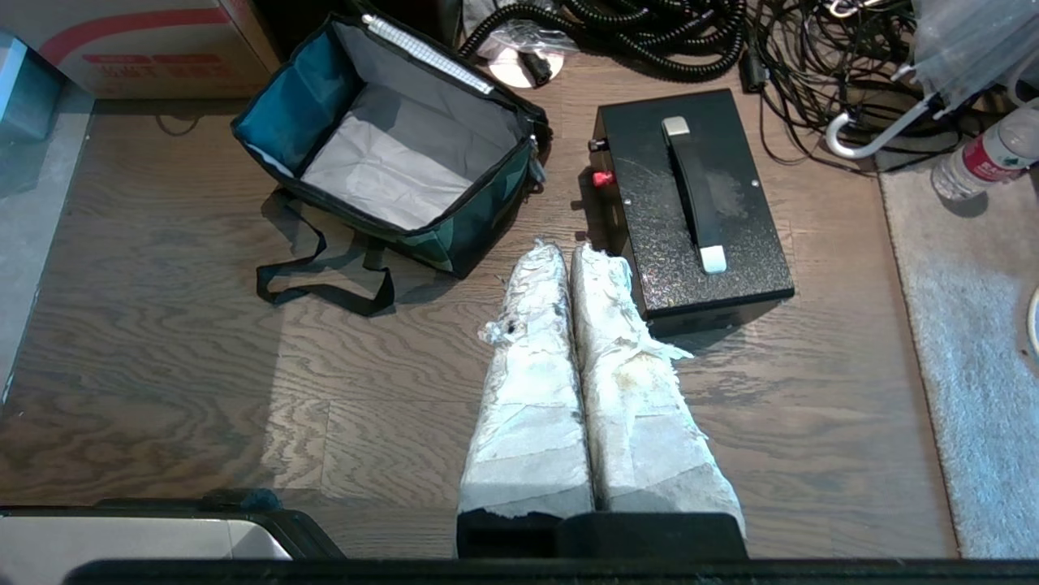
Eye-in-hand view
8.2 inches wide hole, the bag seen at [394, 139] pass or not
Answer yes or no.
No
